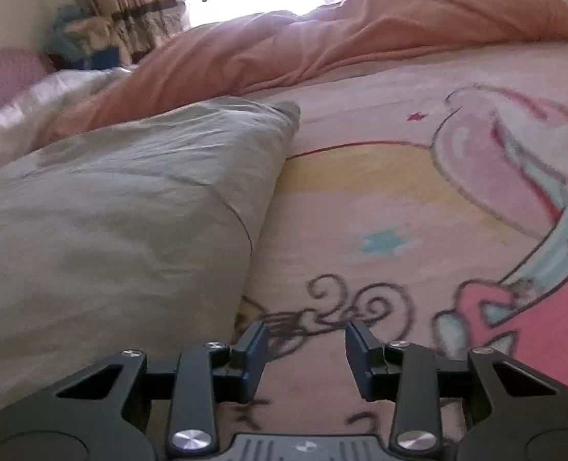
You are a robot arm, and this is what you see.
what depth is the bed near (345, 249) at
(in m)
0.243
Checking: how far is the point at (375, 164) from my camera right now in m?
0.333
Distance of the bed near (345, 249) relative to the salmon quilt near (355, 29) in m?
0.769
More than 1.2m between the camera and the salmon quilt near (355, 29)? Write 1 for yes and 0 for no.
0
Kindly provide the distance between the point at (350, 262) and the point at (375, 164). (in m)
0.134
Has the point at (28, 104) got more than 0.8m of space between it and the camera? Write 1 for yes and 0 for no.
1
